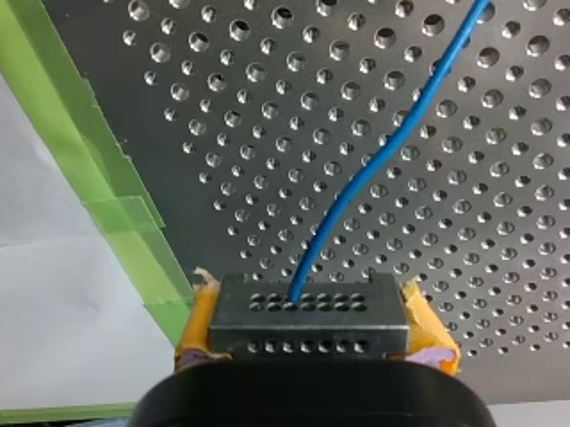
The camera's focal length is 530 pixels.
Of the surface at [426, 77] and the surface at [531, 287], which sits deeper in the scene?
I'd go with the surface at [531, 287].
i need the depth for the surface at [243, 27]
That's 241 millimeters.
distance camera the surface at [358, 155]
274 millimeters.
Is the surface at [569, 232] at less than 500 millimeters from the camera?
yep
